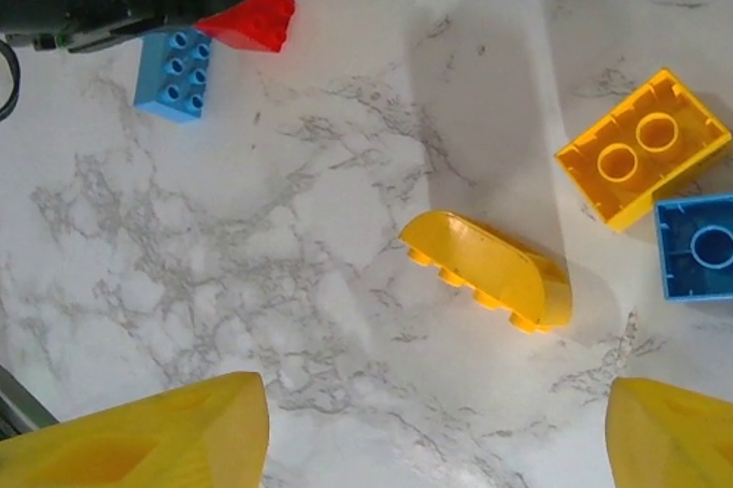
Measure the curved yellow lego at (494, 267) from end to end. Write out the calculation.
True size ≈ 6.7 cm
Endpoints: (415, 218), (572, 316)
Size in pixels = √((572 − 415)² + (316 − 218)²) = 185 px
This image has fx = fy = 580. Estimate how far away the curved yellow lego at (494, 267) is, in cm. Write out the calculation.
Distance = focal length × true size / size in pixels = 580 × 6.7 / 185 = 21.0 cm
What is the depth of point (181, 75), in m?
0.332
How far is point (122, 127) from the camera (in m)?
0.381
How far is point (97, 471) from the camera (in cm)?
7.2
